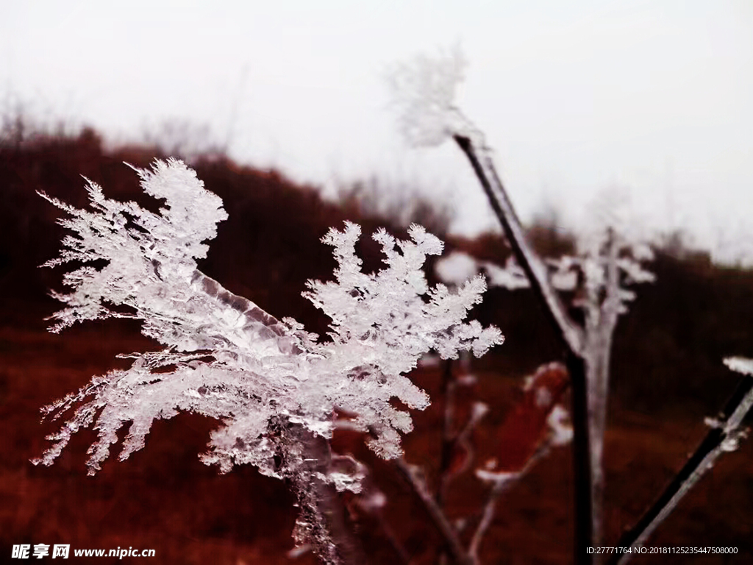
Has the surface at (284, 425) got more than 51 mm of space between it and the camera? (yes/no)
Yes.

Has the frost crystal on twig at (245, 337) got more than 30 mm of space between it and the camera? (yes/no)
Yes.

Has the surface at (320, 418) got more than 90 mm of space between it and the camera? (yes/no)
No.

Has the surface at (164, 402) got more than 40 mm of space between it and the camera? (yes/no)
Yes.

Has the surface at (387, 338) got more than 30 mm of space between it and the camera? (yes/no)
Yes.

